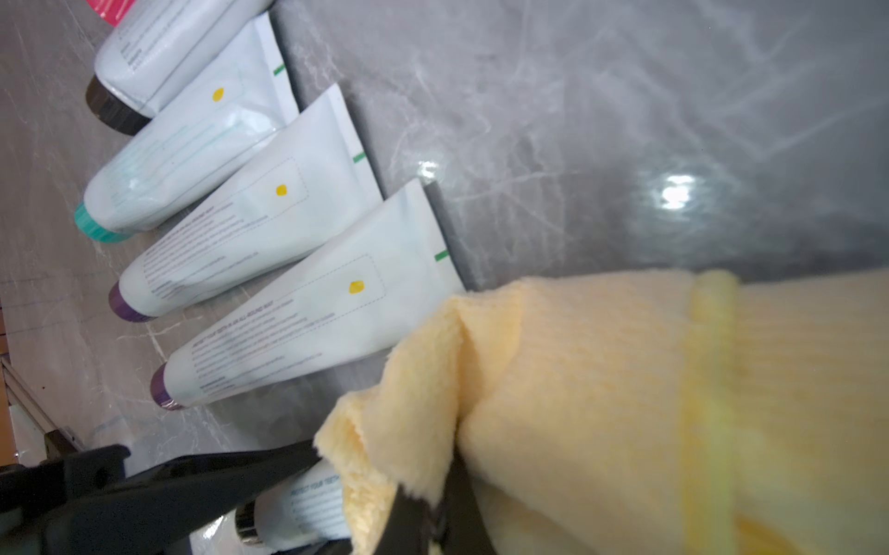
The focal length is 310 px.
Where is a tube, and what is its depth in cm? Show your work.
Location: (368, 286)
Endpoints: (277, 279), (339, 363)
Span in the image = √((339 − 277)² + (363 − 279)²) = 104 px
Physical span ≈ 4.0 cm
Distance from the camera = focal length × physical span ÷ span in the image = 310 × 4.0 ÷ 104 = 11.9 cm
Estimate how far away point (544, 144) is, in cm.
8.8
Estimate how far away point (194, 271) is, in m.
0.142
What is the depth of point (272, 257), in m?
0.132
